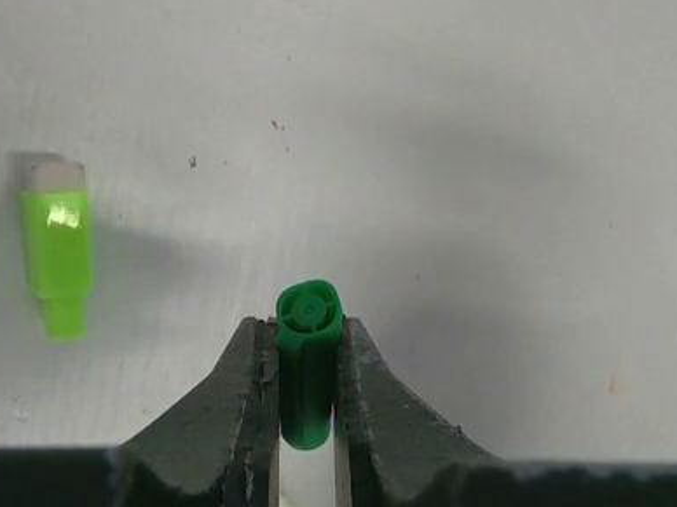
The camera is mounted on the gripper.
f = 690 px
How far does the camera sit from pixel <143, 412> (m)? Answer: Estimated at 0.18 m.
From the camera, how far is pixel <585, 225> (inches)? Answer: Pixel <585, 225> sits about 11 in away.
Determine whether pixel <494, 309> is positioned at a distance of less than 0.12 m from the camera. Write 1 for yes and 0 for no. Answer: 0
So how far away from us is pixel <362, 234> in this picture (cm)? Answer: That's 21 cm.
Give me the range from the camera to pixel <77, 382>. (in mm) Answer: Looks like 167 mm.
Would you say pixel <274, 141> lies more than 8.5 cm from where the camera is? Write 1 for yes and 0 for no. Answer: 1
